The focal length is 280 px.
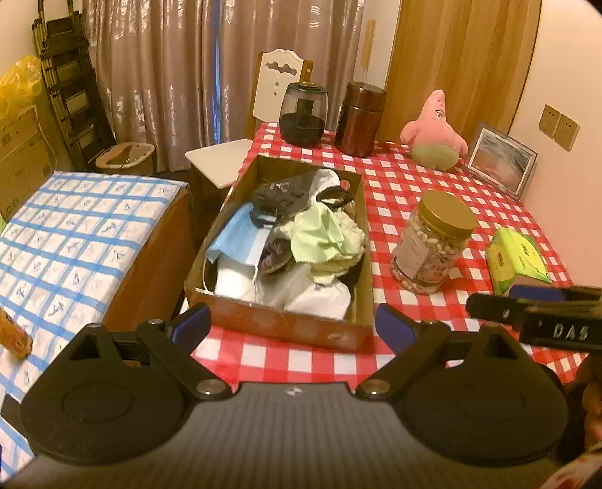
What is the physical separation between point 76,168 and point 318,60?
1.736 meters

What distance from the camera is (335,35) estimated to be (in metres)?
1.274

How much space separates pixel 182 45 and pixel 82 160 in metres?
1.052

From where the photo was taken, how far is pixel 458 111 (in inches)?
29.04

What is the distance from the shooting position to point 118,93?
1.535m

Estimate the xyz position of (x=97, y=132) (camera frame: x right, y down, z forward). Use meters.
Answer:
(-1.533, -0.821, 1.674)

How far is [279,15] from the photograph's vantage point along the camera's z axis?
120.1 cm

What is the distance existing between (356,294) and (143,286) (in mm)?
728

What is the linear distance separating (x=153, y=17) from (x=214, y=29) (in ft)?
1.484

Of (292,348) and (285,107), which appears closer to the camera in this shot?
(292,348)

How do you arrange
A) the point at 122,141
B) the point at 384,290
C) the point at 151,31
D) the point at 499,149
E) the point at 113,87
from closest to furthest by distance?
the point at 384,290 → the point at 499,149 → the point at 151,31 → the point at 113,87 → the point at 122,141

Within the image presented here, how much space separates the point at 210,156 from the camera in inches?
51.81

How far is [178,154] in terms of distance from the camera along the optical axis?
6.074 ft

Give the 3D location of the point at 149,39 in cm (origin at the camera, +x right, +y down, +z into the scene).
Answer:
(-91.6, -125.8, 127.0)

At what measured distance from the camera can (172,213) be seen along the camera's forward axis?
987 millimetres

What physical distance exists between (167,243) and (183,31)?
1.309m

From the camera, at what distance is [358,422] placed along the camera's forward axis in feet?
0.157

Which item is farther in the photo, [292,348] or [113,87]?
[113,87]

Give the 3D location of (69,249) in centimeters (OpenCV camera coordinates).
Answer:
(-75.2, 3.7, 71.8)

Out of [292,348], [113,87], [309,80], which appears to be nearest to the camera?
[292,348]

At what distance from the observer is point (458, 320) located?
36.9 centimetres

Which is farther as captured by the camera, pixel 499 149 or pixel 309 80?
pixel 309 80

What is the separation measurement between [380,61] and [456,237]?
75.5 centimetres
